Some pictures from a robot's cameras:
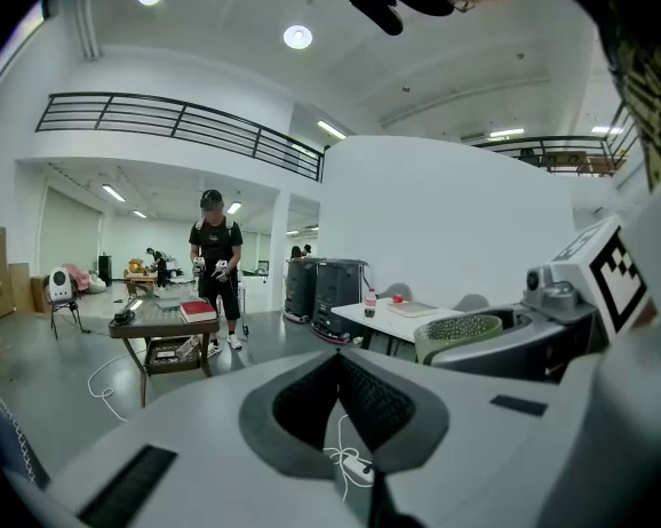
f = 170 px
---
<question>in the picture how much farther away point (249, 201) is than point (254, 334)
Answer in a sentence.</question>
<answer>From the viewpoint, point (249, 201) is farther than point (254, 334) by approximately 2.13 m.</answer>
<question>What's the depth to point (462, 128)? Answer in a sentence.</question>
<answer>The distance between the lens and point (462, 128) is 3.98 m.</answer>
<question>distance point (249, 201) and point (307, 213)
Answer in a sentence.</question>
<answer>The distance separating point (249, 201) and point (307, 213) is roughly 1.64 m.</answer>
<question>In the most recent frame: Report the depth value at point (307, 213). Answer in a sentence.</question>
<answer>The range from the camera to point (307, 213) is 4.95 m.</answer>
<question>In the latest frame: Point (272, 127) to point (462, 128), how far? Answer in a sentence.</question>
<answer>The real-world distance between point (272, 127) and point (462, 128) is approximately 5.94 m.</answer>
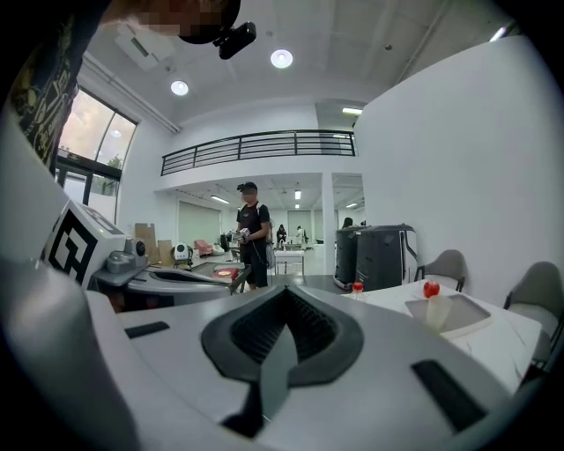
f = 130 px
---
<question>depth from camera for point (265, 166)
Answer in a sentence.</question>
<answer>Point (265, 166) sits 2.99 m from the camera.</answer>
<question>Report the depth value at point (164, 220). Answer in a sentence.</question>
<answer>From where the picture was taken, point (164, 220) is about 3.76 m away.</answer>
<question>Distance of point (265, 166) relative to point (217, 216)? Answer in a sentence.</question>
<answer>Taking depth into account, point (217, 216) and point (265, 166) are 5.51 m apart.</answer>
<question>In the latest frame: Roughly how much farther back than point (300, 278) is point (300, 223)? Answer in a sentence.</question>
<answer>The range offset of point (300, 223) beyond point (300, 278) is 3.49 m.</answer>
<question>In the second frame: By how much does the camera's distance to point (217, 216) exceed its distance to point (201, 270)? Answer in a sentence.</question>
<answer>Relative to the camera, point (217, 216) is deeper than point (201, 270) by 5.97 m.</answer>
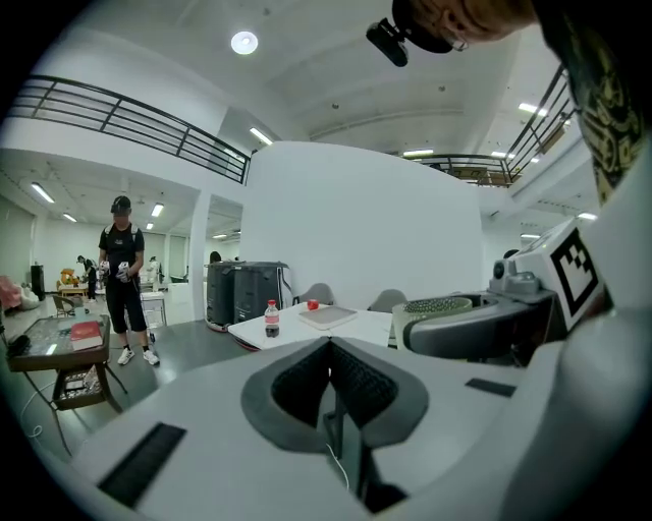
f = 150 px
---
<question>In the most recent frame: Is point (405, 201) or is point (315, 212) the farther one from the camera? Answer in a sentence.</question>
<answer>Measured from the camera, the farther of point (405, 201) and point (315, 212) is point (315, 212).</answer>
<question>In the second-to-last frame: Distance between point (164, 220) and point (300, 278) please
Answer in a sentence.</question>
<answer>Measured in 3D, the distance from point (164, 220) to point (300, 278) is 4.90 m.</answer>
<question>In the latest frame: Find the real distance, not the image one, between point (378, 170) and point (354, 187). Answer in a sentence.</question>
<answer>The actual distance between point (378, 170) and point (354, 187) is close to 0.41 m.</answer>
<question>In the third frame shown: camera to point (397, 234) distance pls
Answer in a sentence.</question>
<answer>The range from the camera to point (397, 234) is 1.72 m.</answer>
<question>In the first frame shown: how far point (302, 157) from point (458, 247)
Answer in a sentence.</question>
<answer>Point (302, 157) and point (458, 247) sit about 3.74 m from each other.</answer>
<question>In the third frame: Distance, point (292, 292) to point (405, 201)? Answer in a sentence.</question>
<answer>The distance from point (292, 292) to point (405, 201) is 2.02 m.</answer>
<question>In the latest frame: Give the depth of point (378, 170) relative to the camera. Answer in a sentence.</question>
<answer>The depth at point (378, 170) is 1.83 m.</answer>
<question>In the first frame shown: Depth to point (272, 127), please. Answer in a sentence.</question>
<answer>Point (272, 127) sits 3.06 m from the camera.</answer>
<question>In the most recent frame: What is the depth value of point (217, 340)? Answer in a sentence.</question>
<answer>The distance between the lens and point (217, 340) is 1.70 m.</answer>
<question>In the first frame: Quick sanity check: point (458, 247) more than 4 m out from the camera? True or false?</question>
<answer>False</answer>
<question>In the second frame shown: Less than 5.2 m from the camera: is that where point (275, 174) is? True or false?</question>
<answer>True</answer>
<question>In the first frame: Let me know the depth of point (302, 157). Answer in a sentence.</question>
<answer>In camera coordinates, point (302, 157) has a depth of 3.69 m.</answer>
